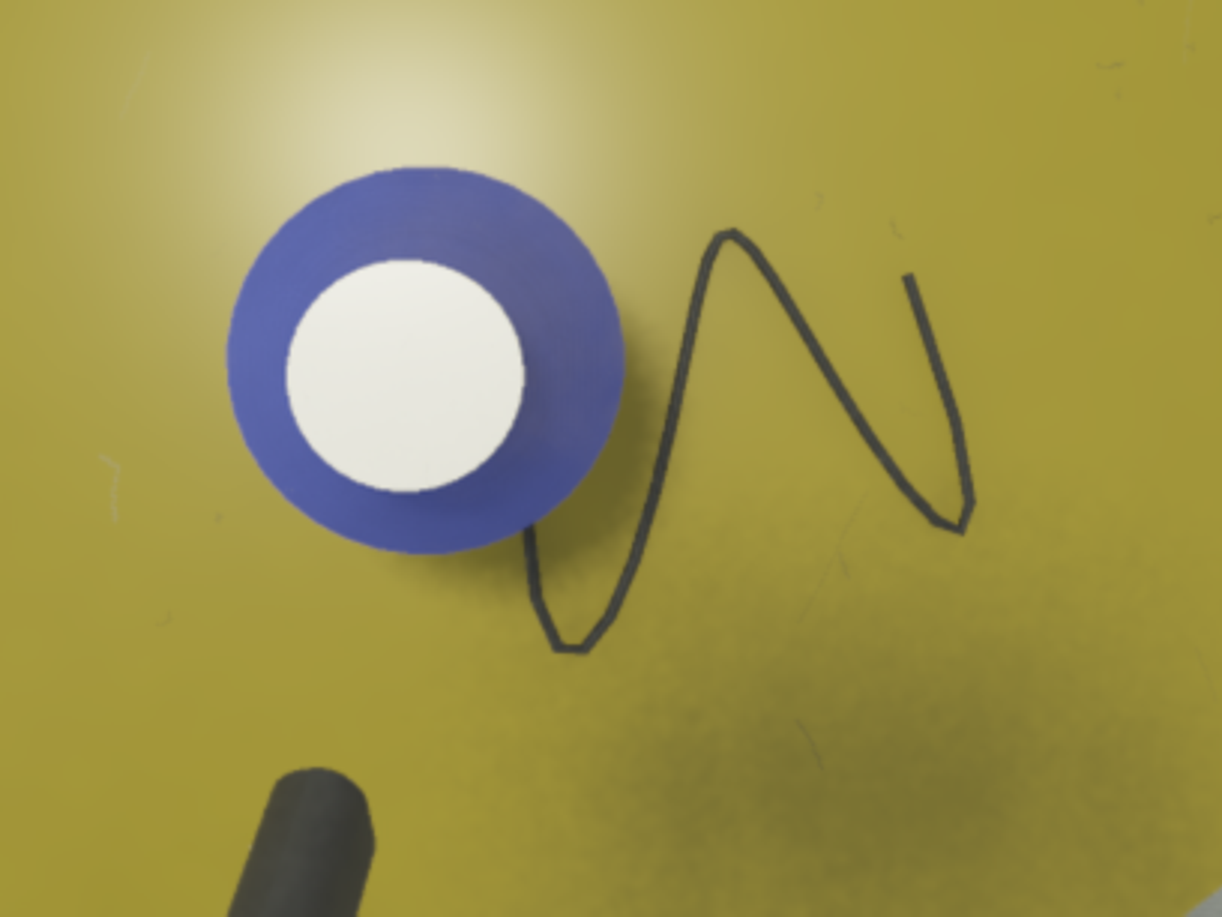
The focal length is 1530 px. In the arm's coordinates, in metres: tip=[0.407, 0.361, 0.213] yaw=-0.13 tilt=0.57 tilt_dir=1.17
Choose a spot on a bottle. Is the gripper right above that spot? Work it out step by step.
Bottle: at (426, 361)
Going straight down, the gripper lands at: (635, 444)
Gap right in the picture ≈ -0.040 m
Gap up in the picture ≈ 0.028 m
Picture right, in the arm's axes = (cos(yaw), sin(yaw)) = (cos(-0.13), sin(-0.13)) = (0.992, -0.130)
Picture up, in the arm's axes = (-sin(yaw), cos(yaw)) = (0.130, 0.992)
Move = gap right × picture right + gap up × picture up = -0.040 × (0.992, -0.130) + 0.028 × (0.130, 0.992) = (-0.036, 0.033) m
Goal = tip + move = (0.407, 0.361) + (-0.036, 0.033) = (0.371, 0.394) m
Distance to move = √((-0.036)² + 0.033²) = 0.049 m
Lined up (within 0.02 m)? 0.049 ≥ 0.02, so no
